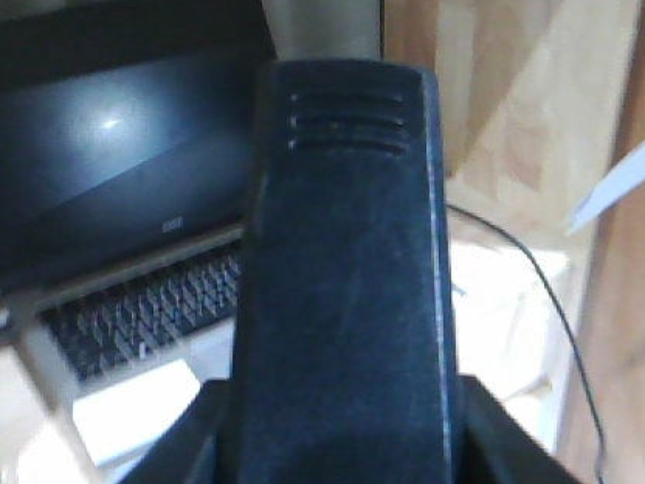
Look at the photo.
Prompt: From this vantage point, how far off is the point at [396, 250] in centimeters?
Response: 11 centimeters

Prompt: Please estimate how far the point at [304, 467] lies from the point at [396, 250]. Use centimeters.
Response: 3 centimeters

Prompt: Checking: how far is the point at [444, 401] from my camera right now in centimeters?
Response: 10 centimeters

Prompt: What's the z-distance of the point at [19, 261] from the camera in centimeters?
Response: 65 centimeters

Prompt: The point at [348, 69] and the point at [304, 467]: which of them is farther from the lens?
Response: the point at [348, 69]

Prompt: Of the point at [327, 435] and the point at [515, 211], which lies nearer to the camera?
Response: the point at [327, 435]

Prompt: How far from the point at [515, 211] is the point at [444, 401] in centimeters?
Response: 69 centimeters

